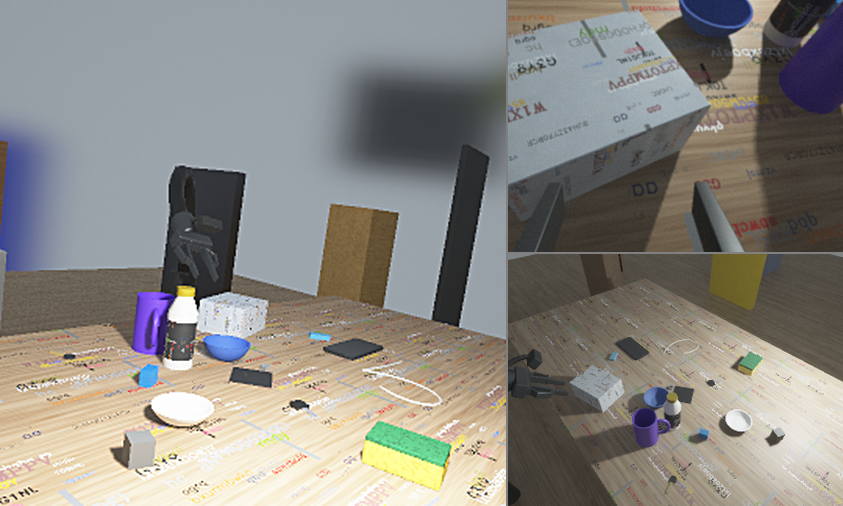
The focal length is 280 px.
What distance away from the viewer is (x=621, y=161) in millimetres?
189

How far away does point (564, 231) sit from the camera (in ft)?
0.61

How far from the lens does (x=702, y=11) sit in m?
0.36

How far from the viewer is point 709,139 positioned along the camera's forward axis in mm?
264

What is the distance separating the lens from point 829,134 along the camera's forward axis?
0.31 metres

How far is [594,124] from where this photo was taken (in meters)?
0.16

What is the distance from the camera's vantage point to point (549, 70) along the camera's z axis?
0.17m
